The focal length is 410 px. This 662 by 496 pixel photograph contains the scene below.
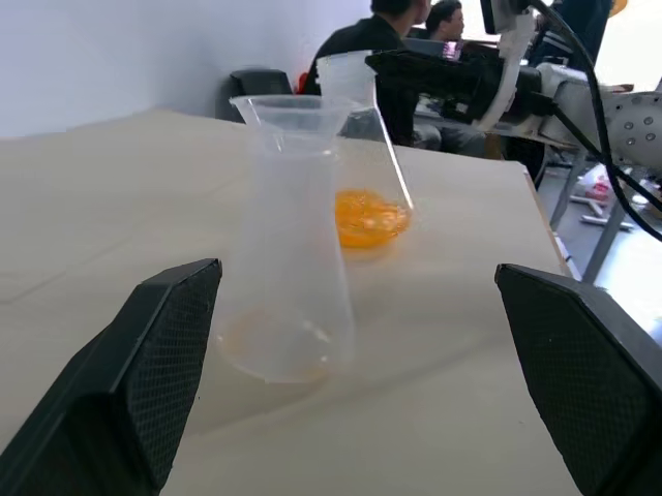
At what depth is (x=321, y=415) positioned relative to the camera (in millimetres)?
203

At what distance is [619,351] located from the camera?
0.061m

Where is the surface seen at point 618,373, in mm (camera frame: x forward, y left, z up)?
(61, -44, -19)

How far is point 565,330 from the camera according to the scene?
0.072 meters

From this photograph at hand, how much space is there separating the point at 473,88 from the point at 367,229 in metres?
0.145

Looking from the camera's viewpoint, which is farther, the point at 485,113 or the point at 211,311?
the point at 485,113

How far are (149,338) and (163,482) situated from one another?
2.6 cm

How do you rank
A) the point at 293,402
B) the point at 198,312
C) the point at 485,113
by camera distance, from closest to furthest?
the point at 198,312, the point at 293,402, the point at 485,113

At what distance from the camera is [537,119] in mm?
307

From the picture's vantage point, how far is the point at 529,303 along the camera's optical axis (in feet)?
0.279

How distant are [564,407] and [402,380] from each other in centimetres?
16.5

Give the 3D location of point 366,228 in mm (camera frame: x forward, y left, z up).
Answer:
(370, -32, 18)

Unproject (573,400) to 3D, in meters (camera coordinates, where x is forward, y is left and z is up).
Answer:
(0.070, -0.042, -0.027)

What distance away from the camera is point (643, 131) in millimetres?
276

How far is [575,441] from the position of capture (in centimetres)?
6.9

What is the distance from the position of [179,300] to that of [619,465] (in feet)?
0.249

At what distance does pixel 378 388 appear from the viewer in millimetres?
223

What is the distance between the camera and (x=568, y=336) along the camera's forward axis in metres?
0.072

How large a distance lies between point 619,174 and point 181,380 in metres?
0.334

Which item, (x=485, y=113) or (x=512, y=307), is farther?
(x=485, y=113)

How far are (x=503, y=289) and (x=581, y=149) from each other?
0.271 m

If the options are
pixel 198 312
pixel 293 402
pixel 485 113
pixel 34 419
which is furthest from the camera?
pixel 485 113
